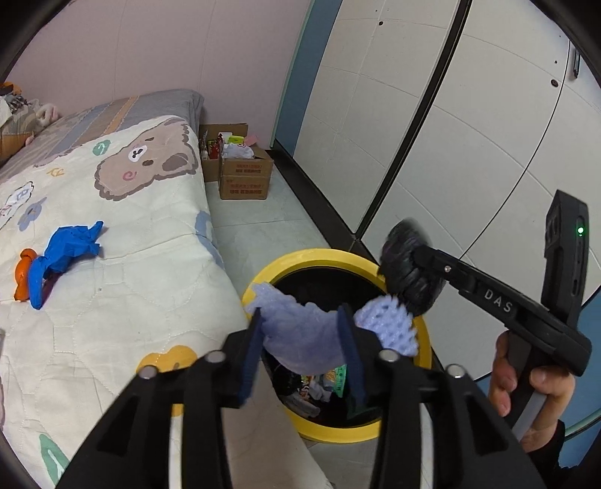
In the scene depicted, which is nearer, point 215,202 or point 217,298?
point 217,298

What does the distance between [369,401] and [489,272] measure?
2.204 feet

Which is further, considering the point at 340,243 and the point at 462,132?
the point at 340,243

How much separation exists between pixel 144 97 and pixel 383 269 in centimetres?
150.3

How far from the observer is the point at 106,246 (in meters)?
0.20

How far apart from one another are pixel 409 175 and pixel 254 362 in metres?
0.79

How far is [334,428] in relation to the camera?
0.19m

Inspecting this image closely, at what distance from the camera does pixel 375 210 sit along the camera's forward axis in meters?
0.87

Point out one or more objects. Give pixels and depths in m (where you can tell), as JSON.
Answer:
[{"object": "blue glove", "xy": [68, 248]}, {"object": "yellow-rimmed bin", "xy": [319, 255], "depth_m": 0.348}, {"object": "orange scrap", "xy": [22, 274]}, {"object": "lilac foam net", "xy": [296, 338]}]

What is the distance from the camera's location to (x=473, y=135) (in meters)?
0.45

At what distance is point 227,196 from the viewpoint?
124.7cm

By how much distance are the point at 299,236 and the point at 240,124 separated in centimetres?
96.8

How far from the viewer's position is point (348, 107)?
869mm

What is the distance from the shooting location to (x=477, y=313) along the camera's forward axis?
537mm

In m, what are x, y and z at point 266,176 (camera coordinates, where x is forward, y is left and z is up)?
(1.242, 0.196, 0.447)

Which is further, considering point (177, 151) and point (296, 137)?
point (296, 137)

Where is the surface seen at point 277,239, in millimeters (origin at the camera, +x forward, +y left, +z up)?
(1155, 115, 84)

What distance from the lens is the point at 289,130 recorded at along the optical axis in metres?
1.38
